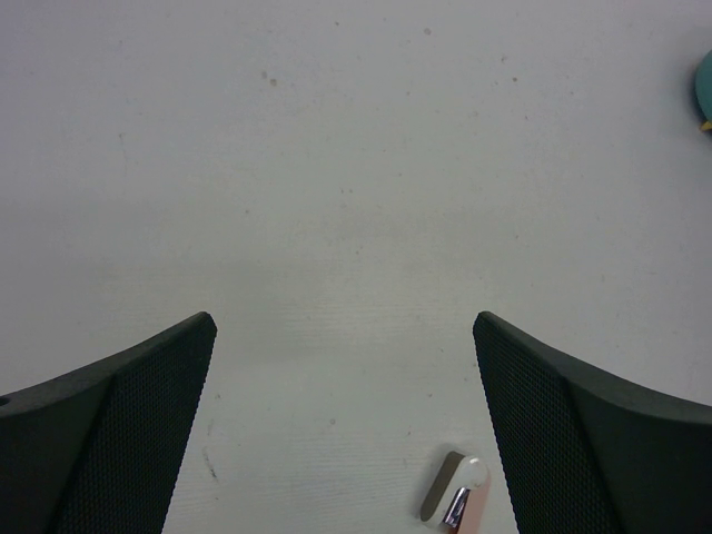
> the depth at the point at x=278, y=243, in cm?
It's 37.3 centimetres away.
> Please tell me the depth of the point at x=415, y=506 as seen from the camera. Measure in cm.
Its depth is about 34.8 centimetres.
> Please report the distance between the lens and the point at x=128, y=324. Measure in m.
Roughly 0.333 metres.
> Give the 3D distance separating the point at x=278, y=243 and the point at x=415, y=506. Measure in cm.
24.4 centimetres
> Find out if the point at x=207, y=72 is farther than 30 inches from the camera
No
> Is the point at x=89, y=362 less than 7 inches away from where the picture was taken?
No
